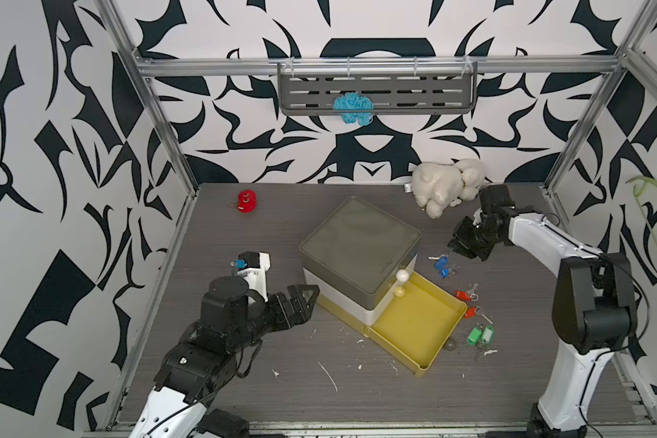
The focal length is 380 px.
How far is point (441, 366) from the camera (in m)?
0.871
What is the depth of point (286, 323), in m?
0.637
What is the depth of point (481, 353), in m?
0.889
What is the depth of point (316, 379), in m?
0.847
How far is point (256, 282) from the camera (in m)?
0.659
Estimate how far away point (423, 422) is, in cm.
79.9
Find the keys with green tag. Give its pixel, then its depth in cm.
(475, 333), 91.4 cm
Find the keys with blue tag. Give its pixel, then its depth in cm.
(440, 262), 104.9 cm
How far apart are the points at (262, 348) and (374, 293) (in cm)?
23.2
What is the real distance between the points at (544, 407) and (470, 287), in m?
0.367
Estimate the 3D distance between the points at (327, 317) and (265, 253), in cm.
32.5
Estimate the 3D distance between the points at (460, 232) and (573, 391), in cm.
39.4
